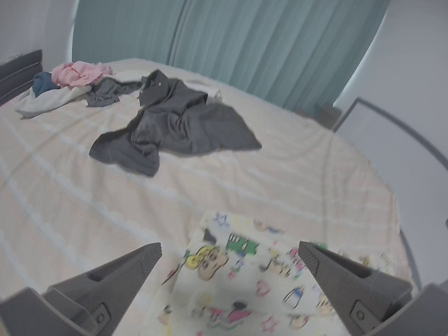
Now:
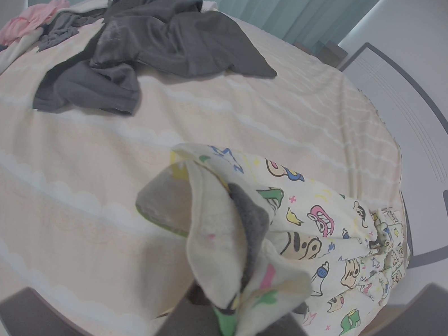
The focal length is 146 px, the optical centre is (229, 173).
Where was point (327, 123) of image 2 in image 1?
[306, 182]
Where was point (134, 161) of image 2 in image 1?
[151, 204]
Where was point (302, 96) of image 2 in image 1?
[283, 162]
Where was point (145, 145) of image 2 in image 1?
[158, 196]
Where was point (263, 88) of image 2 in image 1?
[246, 160]
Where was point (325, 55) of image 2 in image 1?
[321, 115]
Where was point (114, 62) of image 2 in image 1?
[145, 142]
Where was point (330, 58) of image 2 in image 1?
[325, 118]
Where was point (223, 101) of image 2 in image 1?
[212, 171]
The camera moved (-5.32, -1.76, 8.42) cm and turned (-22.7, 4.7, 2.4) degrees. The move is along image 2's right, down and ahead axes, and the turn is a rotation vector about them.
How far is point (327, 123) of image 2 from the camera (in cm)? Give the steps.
Match in image 1: (306, 182)
Lens distortion: too large to triangulate
Depth ≈ 31.6 cm
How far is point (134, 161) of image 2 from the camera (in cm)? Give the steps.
Match in image 1: (151, 204)
Lens distortion: too large to triangulate
Depth ≈ 11.2 cm
